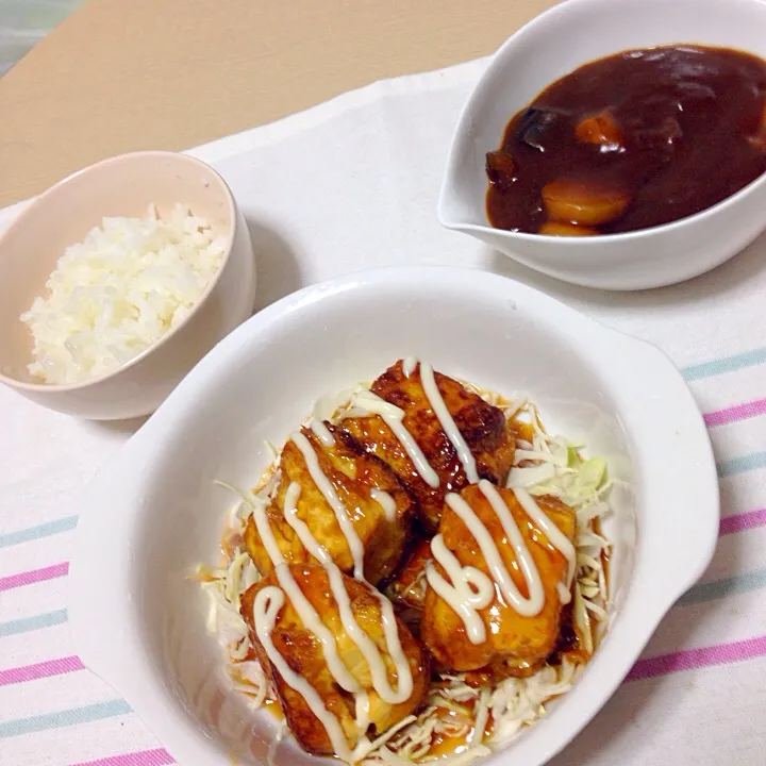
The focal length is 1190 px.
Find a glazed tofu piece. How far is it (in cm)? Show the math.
Location: (316, 663)
Edge pixels: (273, 573), (382, 731)
Size in pixels = √((382 - 273)² + (731 - 573)²) = 192 px
True size ≈ 6.5 cm
Distance from the camera = focal length · true size / size in pixels = 1190 · 6.5 / 192 = 40.3 cm
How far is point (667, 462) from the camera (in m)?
0.395
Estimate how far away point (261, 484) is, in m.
0.499
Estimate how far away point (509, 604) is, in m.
0.400
